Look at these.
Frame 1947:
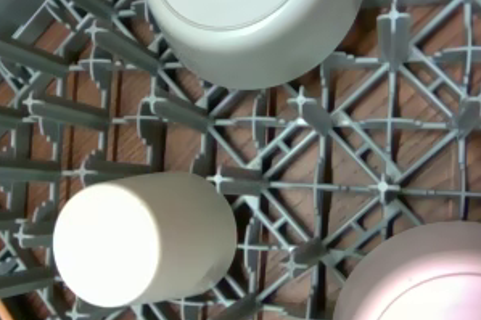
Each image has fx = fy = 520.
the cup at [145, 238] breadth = 6 cm
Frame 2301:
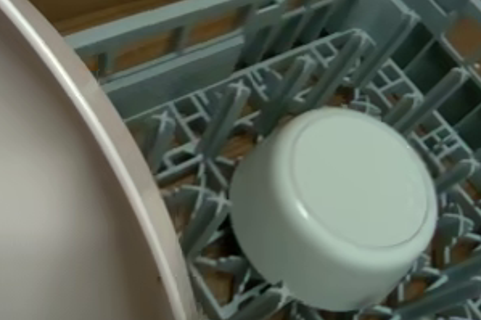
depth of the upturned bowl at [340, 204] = 26 cm
